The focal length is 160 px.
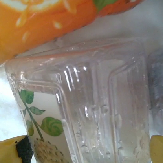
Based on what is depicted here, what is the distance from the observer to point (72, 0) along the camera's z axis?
5.4 centimetres

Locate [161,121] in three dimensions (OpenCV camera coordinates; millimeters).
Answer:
(72, 36, 135)

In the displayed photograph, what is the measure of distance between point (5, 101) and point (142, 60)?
106 millimetres

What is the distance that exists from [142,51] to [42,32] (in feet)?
0.255

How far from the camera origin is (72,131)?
77 millimetres

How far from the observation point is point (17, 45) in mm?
63

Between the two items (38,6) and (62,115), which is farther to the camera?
(62,115)

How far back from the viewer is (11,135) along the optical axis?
0.414 ft

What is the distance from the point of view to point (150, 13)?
109 millimetres

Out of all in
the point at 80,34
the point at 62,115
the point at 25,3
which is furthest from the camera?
the point at 80,34

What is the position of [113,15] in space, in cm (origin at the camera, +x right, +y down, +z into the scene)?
(2.2, -4.6, 10.8)

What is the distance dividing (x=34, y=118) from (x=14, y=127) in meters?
0.055

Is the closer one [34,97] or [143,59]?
[34,97]

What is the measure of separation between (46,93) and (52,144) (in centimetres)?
2.7

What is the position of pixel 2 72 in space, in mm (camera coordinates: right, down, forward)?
(-56, -6, 112)

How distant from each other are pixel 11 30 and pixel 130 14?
8.5 centimetres

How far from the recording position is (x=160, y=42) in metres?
0.115

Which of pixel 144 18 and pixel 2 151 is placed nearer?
pixel 2 151

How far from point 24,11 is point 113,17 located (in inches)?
2.86

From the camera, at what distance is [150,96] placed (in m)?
0.126

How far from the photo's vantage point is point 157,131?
0.449 ft

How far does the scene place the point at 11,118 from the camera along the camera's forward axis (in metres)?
0.122

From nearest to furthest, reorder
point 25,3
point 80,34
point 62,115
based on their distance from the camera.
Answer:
point 25,3
point 62,115
point 80,34
